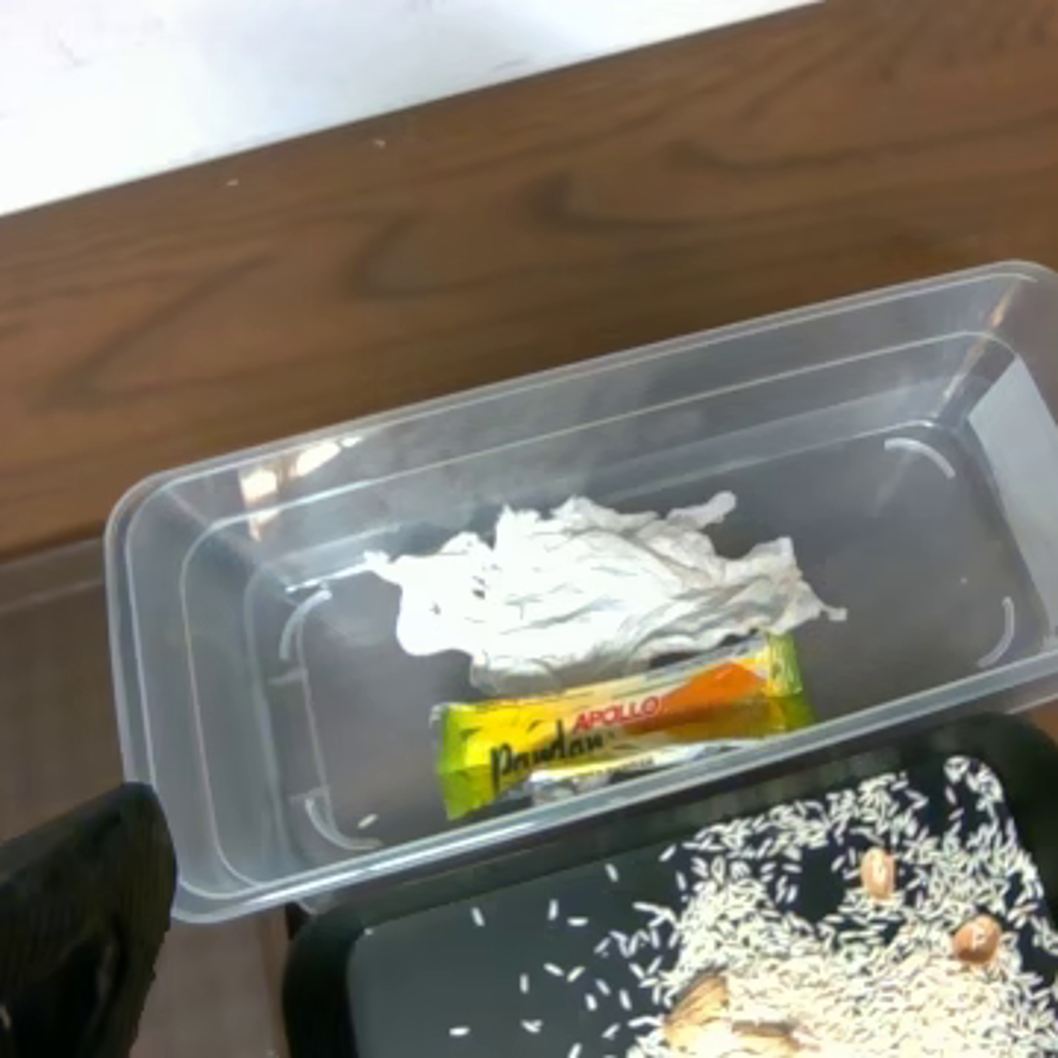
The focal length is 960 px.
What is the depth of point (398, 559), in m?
0.38
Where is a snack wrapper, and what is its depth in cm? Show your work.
Position in the image: (718, 695)
Edges: (438, 764), (797, 674)
Size in pixels = sqrt((797 - 438)^2 + (764 - 674)^2) = 370 px
True size ≈ 13.5 cm
Distance from the camera = focal length * true size / size in pixels = 960 * 13.5 / 370 = 35.0 cm
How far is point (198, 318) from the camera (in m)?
0.43
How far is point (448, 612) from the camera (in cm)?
36.8
